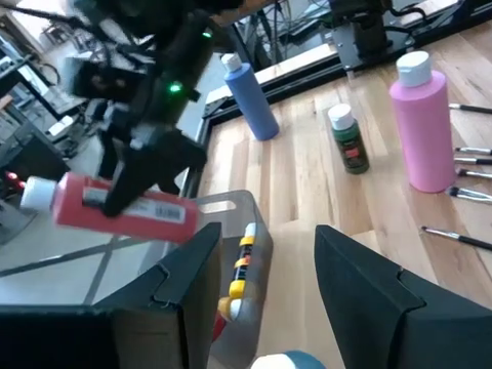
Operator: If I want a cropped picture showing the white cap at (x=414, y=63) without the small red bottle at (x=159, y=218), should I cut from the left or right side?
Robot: left
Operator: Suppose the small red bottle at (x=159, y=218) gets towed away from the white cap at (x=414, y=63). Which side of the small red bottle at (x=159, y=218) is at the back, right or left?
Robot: right
